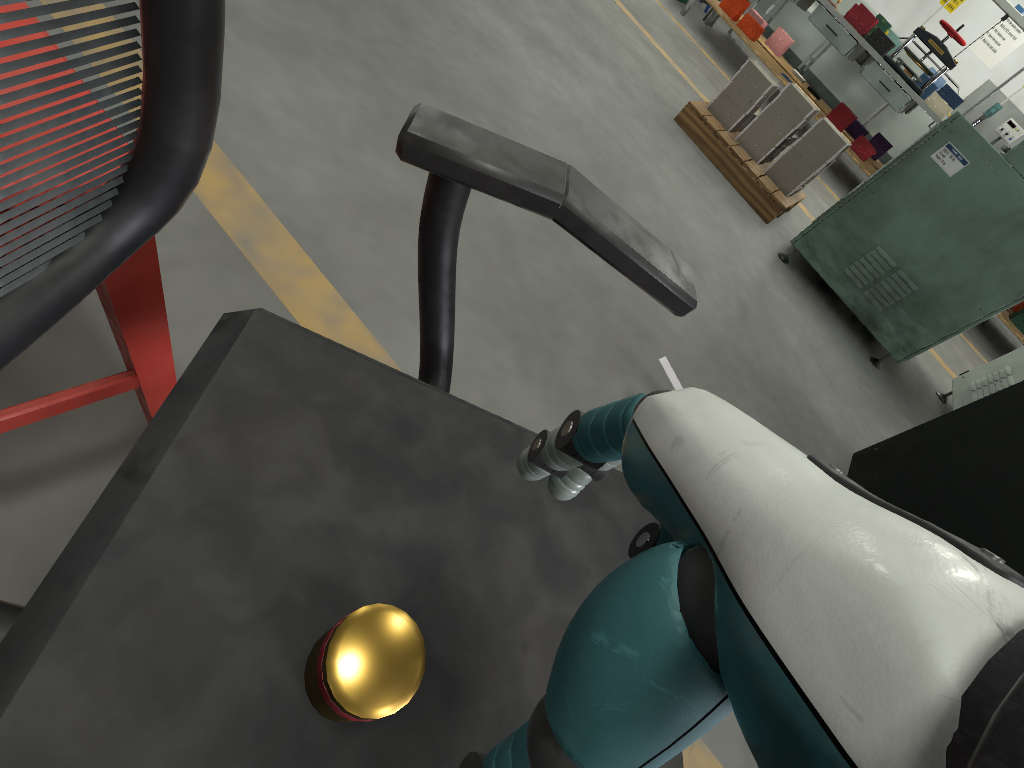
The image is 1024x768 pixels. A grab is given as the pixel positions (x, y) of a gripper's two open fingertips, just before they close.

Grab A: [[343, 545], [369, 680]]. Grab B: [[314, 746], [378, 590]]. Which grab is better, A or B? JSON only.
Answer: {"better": "B", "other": "finger_hits_object"}

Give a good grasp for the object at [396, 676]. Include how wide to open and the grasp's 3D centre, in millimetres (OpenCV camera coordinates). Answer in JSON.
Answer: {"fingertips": [[341, 596], [378, 740]], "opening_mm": 76, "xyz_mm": [-85, 156, 293]}

